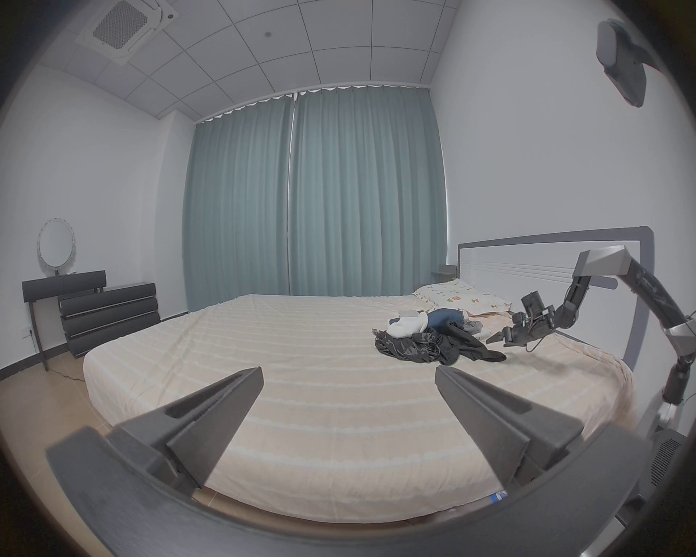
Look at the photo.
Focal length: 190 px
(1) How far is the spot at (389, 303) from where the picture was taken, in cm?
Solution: Roughly 135.2 cm.
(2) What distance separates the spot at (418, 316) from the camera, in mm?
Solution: About 723 mm from the camera.
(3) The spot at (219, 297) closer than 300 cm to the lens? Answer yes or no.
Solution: Yes.
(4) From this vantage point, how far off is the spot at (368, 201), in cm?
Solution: About 185.0 cm.
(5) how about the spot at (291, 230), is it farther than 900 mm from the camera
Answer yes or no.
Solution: Yes.
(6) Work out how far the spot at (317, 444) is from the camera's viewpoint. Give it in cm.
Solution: 27.6 cm or so.
